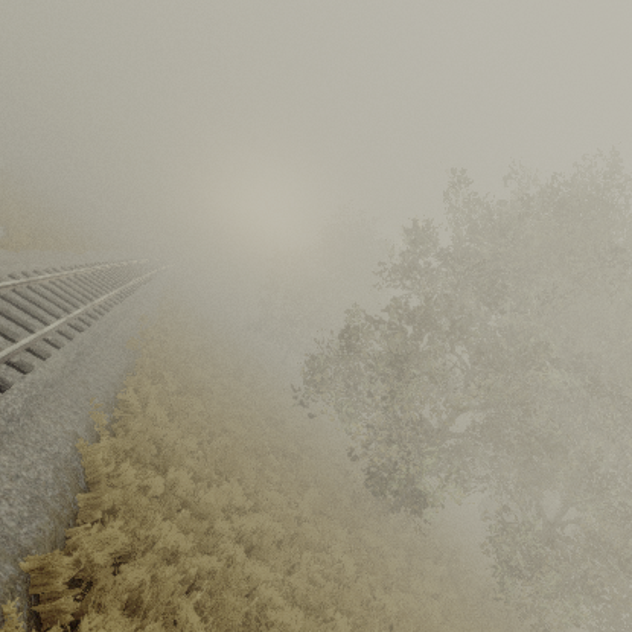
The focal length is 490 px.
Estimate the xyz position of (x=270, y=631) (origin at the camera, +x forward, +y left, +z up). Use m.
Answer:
(7.54, 0.63, -4.75)

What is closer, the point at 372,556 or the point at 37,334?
the point at 37,334

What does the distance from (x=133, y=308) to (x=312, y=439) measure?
416 inches

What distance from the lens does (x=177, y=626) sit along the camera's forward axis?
660 cm

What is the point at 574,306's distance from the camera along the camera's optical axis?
20613mm

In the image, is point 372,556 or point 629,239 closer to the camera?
point 372,556

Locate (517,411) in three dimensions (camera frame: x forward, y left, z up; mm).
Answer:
(18705, -8105, -3842)

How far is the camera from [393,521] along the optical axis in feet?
61.8

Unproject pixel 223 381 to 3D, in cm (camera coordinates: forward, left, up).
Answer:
(2235, 396, -290)

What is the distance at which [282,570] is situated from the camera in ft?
32.2

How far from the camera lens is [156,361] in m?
18.4

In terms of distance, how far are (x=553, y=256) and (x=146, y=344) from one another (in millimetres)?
16605

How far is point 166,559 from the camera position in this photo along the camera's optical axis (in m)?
8.41

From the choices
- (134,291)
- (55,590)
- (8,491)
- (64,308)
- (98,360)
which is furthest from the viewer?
(134,291)

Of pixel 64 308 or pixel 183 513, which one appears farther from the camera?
pixel 64 308

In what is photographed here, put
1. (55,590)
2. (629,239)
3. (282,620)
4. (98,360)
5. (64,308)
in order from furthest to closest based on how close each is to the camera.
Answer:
(629,239)
(64,308)
(98,360)
(282,620)
(55,590)

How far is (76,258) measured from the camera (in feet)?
88.2

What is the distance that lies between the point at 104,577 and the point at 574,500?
51.6ft

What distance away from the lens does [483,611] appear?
16518 millimetres

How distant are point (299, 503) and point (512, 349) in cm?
987
